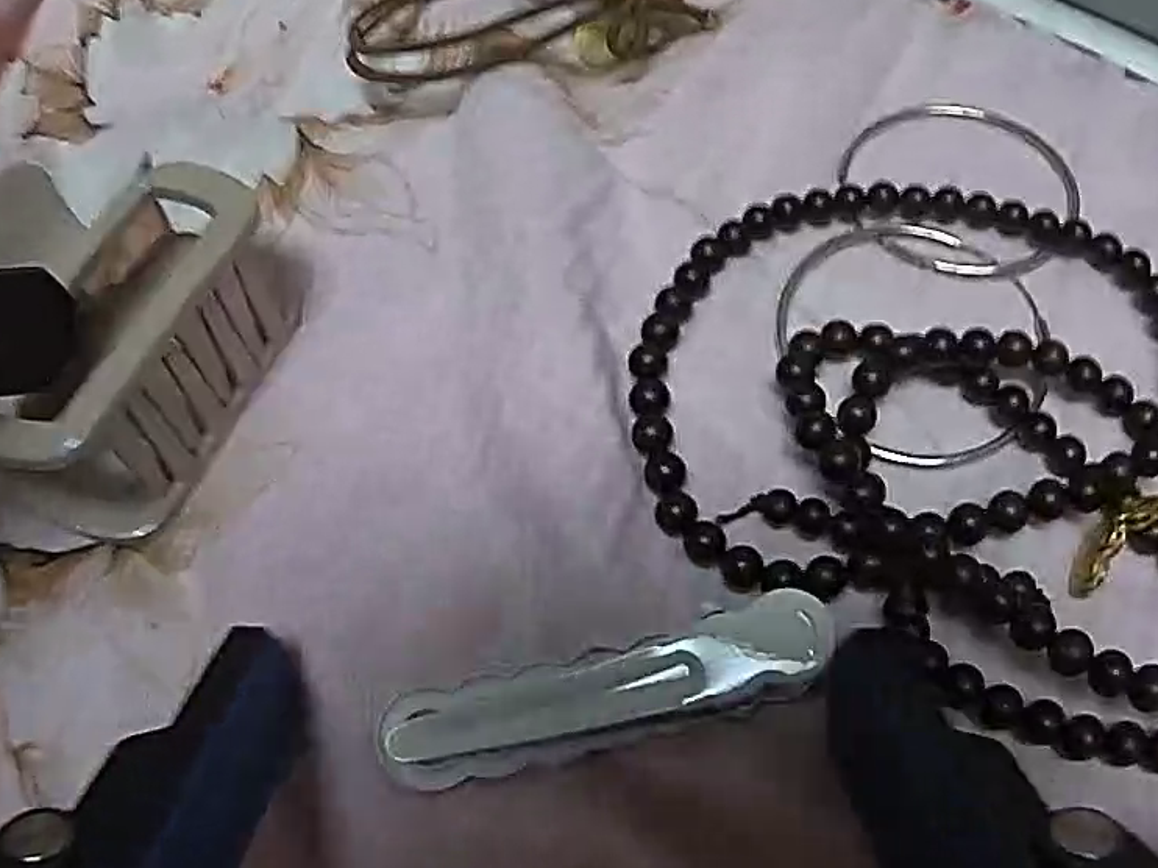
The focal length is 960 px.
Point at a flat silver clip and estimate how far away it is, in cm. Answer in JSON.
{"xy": [601, 692], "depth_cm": 11.3}
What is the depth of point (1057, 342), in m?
0.132
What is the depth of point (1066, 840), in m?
0.071
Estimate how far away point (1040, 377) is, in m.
0.131
